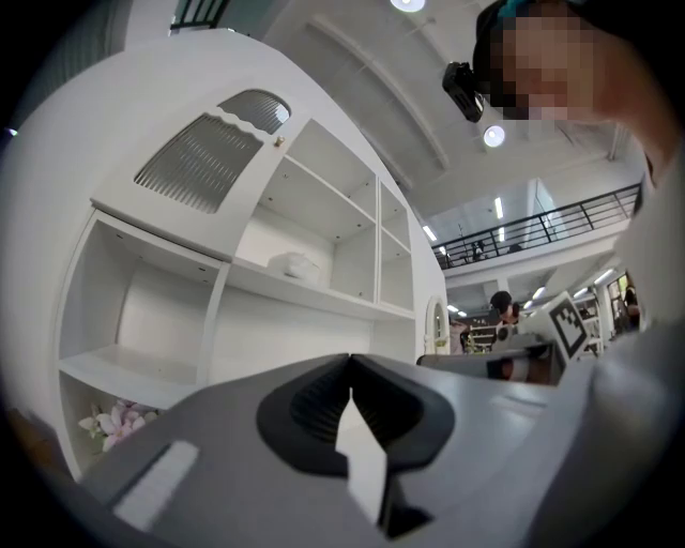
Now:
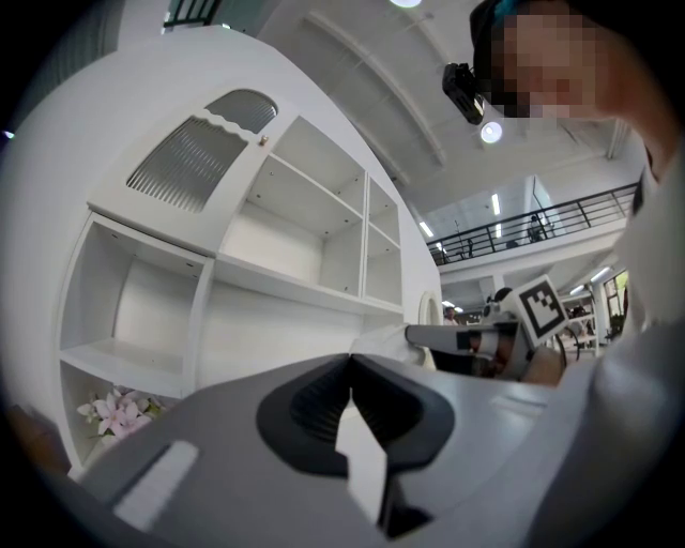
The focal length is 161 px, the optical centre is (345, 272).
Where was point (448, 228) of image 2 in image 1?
[452, 232]
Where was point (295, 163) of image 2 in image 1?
[306, 166]
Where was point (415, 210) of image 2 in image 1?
[419, 214]
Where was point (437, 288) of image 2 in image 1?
[443, 292]
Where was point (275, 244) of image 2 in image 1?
[287, 248]
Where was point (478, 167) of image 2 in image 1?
[482, 171]
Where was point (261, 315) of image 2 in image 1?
[273, 321]
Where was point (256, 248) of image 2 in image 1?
[267, 252]
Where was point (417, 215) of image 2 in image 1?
[421, 219]
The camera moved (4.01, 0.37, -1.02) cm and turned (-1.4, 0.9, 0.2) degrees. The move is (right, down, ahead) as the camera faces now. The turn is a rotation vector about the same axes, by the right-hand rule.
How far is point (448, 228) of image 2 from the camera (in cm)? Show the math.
In image 1: (452, 232)
Lens distortion: too large to triangulate
Depth by eye ≈ 518.8 cm
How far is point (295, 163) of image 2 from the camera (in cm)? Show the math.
In image 1: (306, 166)
Lens distortion: too large to triangulate
Depth by eye ≈ 68.9 cm
